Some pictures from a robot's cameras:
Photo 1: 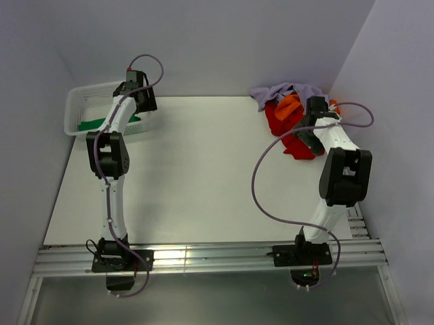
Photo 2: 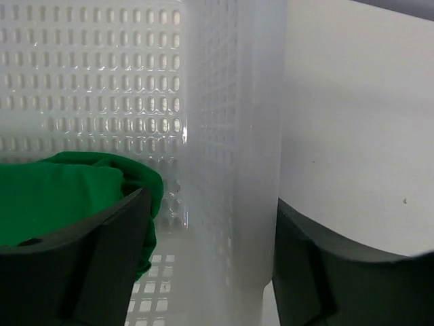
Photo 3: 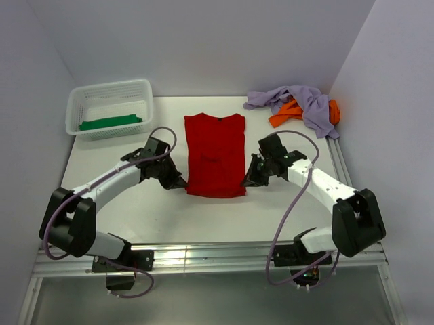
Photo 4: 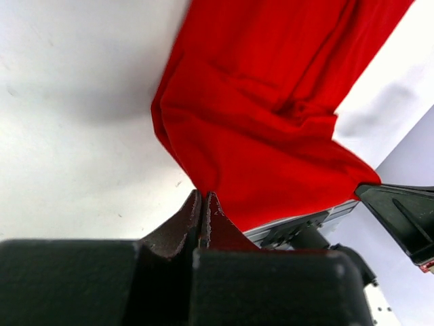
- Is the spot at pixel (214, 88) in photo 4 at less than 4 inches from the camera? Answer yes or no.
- no
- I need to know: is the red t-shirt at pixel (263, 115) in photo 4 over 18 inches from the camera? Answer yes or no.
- no
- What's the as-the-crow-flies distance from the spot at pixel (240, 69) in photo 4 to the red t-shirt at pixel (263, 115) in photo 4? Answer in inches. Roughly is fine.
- I get 2 inches.
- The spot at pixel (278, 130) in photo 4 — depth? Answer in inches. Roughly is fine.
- Somewhere near 10 inches.
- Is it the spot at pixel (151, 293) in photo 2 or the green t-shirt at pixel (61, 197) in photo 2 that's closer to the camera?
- The green t-shirt at pixel (61, 197) in photo 2 is closest.
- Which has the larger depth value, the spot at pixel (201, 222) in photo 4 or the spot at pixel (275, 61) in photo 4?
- The spot at pixel (275, 61) in photo 4 is the farther one.
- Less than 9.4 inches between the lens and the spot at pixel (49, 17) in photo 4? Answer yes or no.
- yes
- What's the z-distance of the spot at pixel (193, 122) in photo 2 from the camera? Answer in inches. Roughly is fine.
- 8 inches from the camera.
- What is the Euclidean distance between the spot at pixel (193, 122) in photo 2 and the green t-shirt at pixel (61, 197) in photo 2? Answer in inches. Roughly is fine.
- I get 4 inches.
